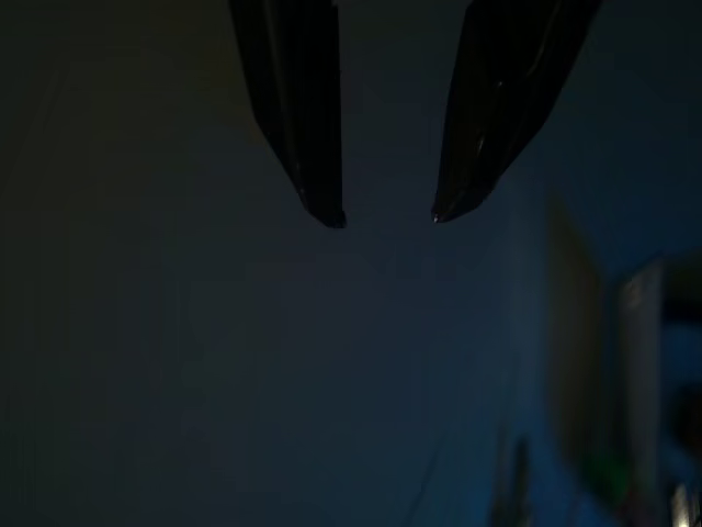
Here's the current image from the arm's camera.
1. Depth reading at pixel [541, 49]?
0.066 meters
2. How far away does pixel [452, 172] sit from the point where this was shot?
0.092 meters
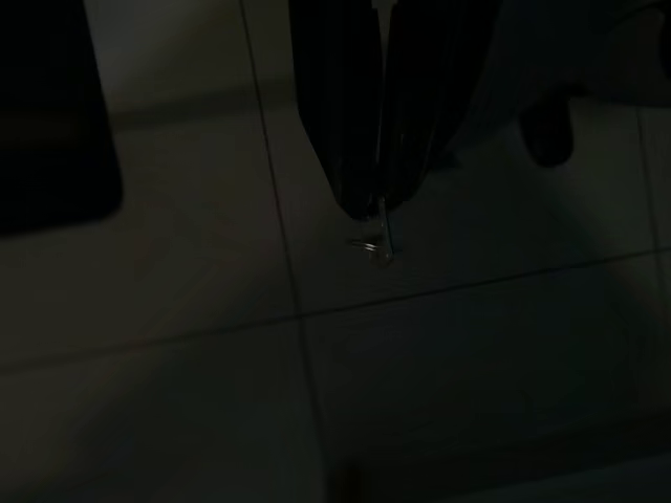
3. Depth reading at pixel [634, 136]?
0.612 meters
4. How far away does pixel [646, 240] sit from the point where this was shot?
0.653 meters
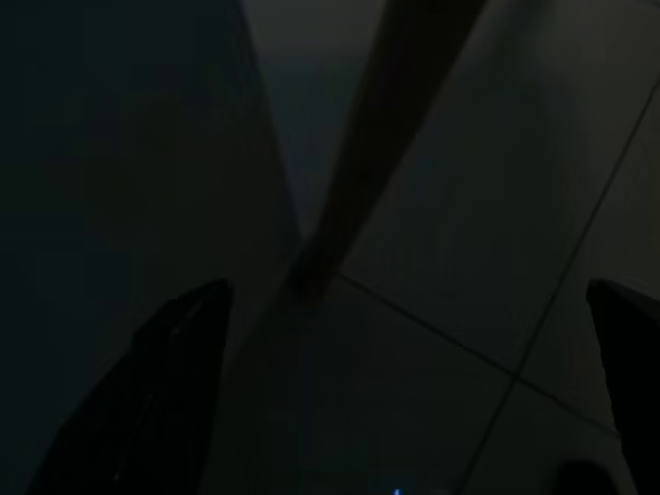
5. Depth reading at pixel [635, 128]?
0.804 meters
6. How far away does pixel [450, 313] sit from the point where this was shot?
0.732 meters
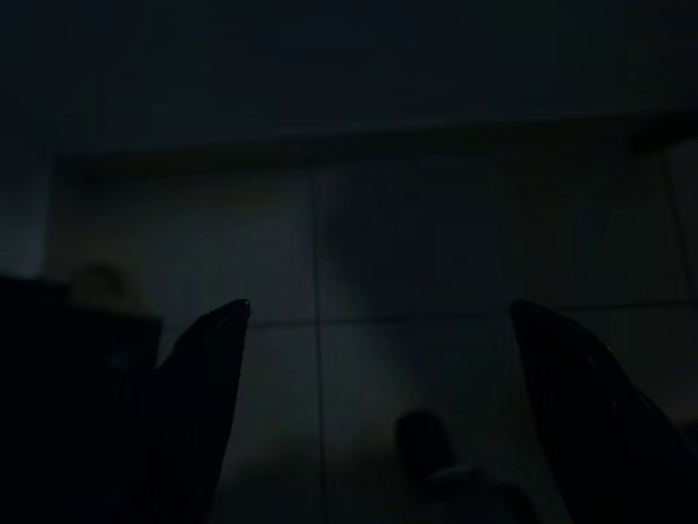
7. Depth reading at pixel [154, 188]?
0.806 meters
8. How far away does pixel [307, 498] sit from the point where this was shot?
0.615 meters
